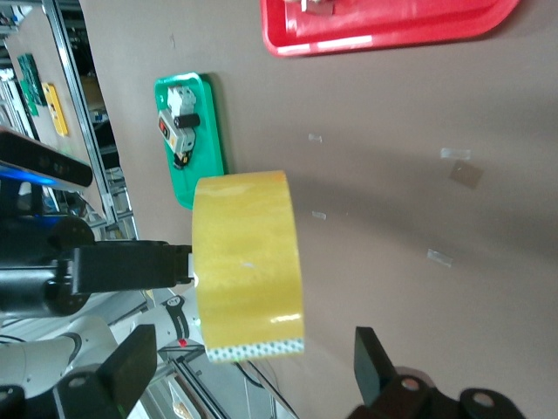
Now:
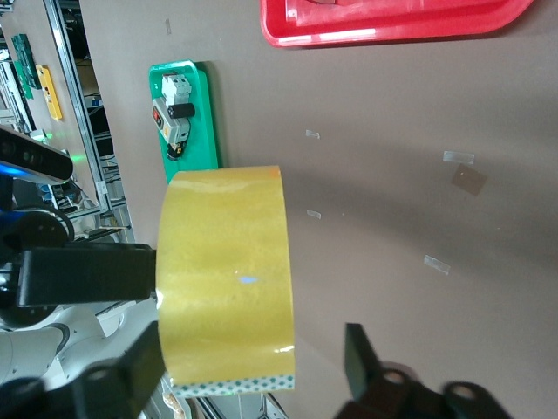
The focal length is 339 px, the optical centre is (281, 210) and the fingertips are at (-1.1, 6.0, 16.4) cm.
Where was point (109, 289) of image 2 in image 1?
[143, 278]
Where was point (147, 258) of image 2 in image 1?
[173, 252]
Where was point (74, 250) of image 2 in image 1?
[110, 246]
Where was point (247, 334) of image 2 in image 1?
[266, 306]
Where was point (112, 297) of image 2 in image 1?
[147, 285]
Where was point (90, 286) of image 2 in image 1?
[128, 277]
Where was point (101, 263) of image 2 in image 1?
[135, 257]
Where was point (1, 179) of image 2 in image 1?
[34, 188]
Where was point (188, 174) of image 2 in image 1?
[209, 179]
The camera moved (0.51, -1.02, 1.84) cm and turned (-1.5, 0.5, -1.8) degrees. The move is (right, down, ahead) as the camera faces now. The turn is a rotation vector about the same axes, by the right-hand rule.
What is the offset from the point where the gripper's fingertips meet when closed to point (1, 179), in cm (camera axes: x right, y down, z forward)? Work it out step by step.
Same point in image 1: (34, 188)
Lens distortion: small
Without the rotation = (34, 188) rotated by (1.5, -0.5, 1.8) degrees = (30, 171)
Disparity in x = 30 − 1 = 29 px
Pixels from centre = 30 − 281 = -251 px
Depth = (focal length × move right − pixels from centre × move ahead) ÷ disparity = (339 × 0.51 − (-251) × 1.84) ÷ 29 = (172.89 − (-461.84)) ÷ 29 = 634.73 ÷ 29 = 21.9 cm
Right of the camera ≈ -18.3 cm
Down from the camera ≈ -2.1 cm
From the fingertips = (right, down, depth) − fingertips = (-18.3, -2.1, 21.9) − (-1.1, 6.0, 16.4) = (-17.2, -8.1, 5.5) cm
Is that point where the fingertips would close? no
